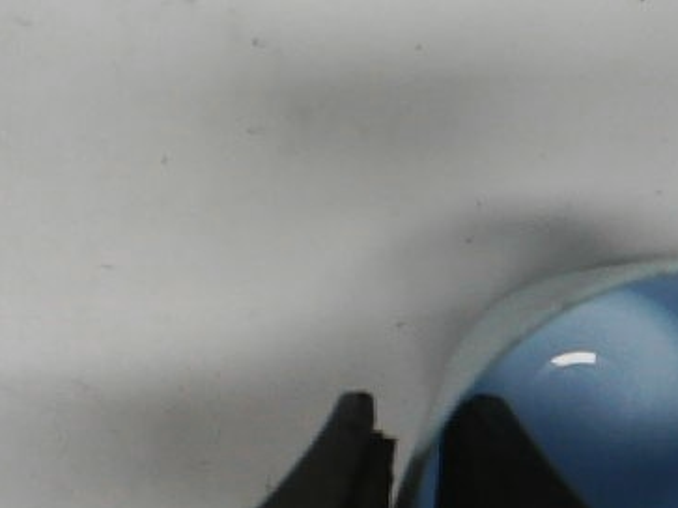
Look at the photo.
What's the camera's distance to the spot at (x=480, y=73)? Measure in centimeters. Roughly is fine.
Approximately 18cm.

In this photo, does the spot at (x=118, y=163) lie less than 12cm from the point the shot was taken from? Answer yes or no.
No.

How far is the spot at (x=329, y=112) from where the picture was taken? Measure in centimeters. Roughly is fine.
Approximately 18cm.

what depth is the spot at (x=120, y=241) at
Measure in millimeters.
Approximately 181mm.

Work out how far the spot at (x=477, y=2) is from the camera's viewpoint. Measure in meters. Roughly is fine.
Approximately 0.18m.

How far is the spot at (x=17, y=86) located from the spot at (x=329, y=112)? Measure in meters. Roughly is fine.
Approximately 0.06m.

